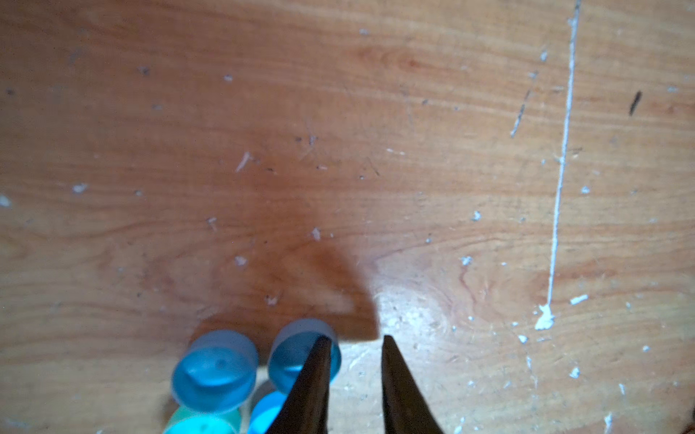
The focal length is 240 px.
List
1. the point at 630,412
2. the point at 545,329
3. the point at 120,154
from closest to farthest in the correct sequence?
the point at 120,154 < the point at 545,329 < the point at 630,412

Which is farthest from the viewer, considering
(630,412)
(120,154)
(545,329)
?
(630,412)

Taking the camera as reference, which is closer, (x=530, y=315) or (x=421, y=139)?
(x=421, y=139)

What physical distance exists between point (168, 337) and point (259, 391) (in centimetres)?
3.9

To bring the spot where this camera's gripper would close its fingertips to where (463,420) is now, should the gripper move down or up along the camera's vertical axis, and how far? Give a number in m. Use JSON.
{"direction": "down", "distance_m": 0.048}

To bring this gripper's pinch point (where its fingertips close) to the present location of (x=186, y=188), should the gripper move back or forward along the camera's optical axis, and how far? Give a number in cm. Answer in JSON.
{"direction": "back", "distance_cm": 1.9}

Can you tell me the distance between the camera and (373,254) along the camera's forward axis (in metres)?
0.094

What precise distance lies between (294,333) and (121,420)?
2.64 inches

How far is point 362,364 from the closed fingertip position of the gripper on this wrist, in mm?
13

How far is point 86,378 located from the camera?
8.1 centimetres

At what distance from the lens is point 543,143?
0.326 feet

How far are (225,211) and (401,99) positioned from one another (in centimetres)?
6.9

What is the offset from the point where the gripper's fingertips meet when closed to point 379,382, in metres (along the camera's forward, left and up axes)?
(0.011, -0.013, -0.020)

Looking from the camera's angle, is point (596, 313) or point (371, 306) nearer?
point (371, 306)

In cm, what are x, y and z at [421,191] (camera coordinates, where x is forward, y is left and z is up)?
(9.3, -2.7, 0.7)

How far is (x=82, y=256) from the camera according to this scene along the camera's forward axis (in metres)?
0.074

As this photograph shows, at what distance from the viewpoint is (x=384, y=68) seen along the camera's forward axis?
0.266 feet

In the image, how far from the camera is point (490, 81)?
9.0 centimetres

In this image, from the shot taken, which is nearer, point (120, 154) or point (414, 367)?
point (120, 154)

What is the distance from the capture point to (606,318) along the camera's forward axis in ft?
0.425

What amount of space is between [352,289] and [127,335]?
77 millimetres

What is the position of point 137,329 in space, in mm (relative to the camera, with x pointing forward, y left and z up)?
(81, 71, -37)

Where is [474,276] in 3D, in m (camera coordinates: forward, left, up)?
(0.106, -0.054, -0.027)

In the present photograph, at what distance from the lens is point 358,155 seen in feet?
0.278

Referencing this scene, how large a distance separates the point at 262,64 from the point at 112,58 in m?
0.039

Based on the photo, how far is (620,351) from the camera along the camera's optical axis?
0.452ft

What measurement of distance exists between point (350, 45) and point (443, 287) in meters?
0.092
